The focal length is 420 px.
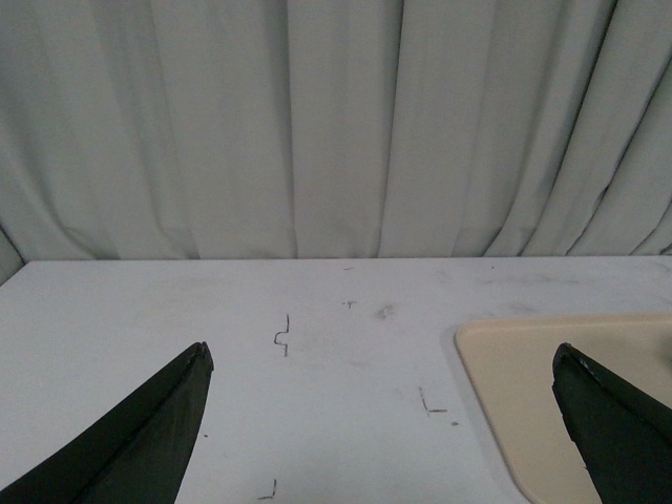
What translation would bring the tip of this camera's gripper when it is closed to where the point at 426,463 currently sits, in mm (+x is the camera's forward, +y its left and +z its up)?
(242, -66, -148)

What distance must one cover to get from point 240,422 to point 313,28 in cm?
39.3

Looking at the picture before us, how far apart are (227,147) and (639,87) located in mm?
478

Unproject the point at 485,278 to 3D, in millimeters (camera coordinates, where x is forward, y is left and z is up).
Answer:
(580, -208, -28)

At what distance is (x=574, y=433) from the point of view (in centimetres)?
9.2

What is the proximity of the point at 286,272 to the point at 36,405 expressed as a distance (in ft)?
1.035

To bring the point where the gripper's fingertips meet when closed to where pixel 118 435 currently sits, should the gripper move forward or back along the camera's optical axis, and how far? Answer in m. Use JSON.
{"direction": "back", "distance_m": 0.033}

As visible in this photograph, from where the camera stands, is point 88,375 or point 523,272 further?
point 523,272

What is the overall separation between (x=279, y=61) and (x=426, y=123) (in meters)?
0.181

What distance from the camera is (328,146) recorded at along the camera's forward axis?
1.656ft

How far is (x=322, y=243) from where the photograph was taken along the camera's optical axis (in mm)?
601

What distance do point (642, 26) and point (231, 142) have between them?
1.506 feet

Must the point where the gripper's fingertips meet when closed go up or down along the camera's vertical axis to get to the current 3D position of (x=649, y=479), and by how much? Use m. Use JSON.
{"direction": "down", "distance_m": 0.018}

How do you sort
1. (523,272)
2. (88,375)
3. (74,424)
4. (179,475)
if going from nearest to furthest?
(179,475) < (74,424) < (88,375) < (523,272)

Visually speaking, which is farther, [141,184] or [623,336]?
[141,184]

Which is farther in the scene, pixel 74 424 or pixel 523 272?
pixel 523 272

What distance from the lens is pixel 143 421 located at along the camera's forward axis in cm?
7.2

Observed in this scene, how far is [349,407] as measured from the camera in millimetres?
393

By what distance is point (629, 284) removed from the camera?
57.2 cm

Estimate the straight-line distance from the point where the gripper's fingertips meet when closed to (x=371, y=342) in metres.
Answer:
0.376

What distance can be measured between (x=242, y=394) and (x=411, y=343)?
189 mm

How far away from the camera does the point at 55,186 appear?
1.781 ft

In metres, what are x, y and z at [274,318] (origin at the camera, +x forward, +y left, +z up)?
(0.505, 0.074, -0.073)

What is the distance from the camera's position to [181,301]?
0.531 m

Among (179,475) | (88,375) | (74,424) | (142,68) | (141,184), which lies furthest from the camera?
(141,184)

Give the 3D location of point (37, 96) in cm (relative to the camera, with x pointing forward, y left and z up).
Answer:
(47.1, 33.9, 18.4)

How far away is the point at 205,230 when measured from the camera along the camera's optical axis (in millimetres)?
579
